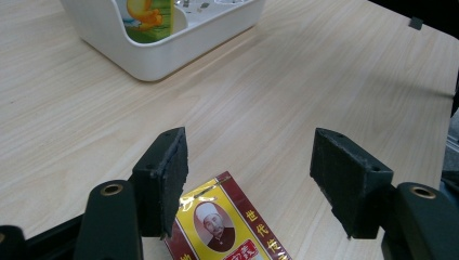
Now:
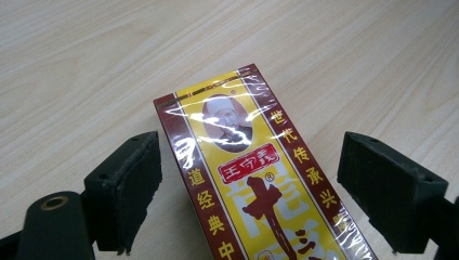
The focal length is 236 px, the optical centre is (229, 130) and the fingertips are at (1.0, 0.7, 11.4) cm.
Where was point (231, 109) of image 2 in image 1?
[215, 214]
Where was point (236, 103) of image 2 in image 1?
[218, 207]
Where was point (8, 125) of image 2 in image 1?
out of view
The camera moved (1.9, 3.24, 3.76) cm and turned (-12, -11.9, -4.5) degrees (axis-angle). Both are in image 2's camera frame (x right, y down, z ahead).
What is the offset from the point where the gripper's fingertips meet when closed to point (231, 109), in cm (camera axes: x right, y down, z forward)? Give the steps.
Same point in image 1: (215, 214)
Lens distortion: small
Corrected for the turn = (215, 214) rotated by (12, 11.9, 4.5) degrees = (259, 162)
Disparity in y = 162 - 109 = 53 px
Pixels from centre = 162 - 130 = 32 px
Depth = (focal length × move down - pixels from centre × move ahead) / disparity = (236 × 3.24 - 32 × 3.76) / 53 = (764.64 - 120.32) / 53 = 644.32 / 53 = 12.2 cm
Right of the camera = (x - centre x) × depth / focal length = (231 - 229) × 12.2 / 236 = 0.1 cm
Down from the camera = (y - centre y) × depth / focal length = (109 - 130) × 12.2 / 236 = -1.1 cm
From the fingertips = (right, down, depth) - fingertips = (0.1, -1.1, 12.2) - (1.0, 0.7, 11.4) = (-0.9, -1.8, 0.8) cm
Between the fingers? maybe
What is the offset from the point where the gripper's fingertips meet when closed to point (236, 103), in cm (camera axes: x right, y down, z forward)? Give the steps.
Same point in image 1: (218, 207)
Lens distortion: small
Corrected for the turn = (218, 207) rotated by (12, 11.9, 4.5) degrees = (263, 156)
Disparity in y = 156 - 103 = 53 px
Pixels from centre = 156 - 130 = 26 px
Depth = (focal length × move down - pixels from centre × move ahead) / disparity = (236 × 3.24 - 26 × 3.76) / 53 = (764.64 - 97.76) / 53 = 666.88 / 53 = 12.6 cm
Right of the camera = (x - centre x) × depth / focal length = (236 - 229) × 12.6 / 236 = 0.4 cm
Down from the camera = (y - centre y) × depth / focal length = (103 - 130) × 12.6 / 236 = -1.4 cm
From the fingertips = (right, down, depth) - fingertips = (0.4, -1.4, 12.6) - (1.0, 0.7, 11.4) = (-0.6, -2.1, 1.2) cm
Between the fingers? no
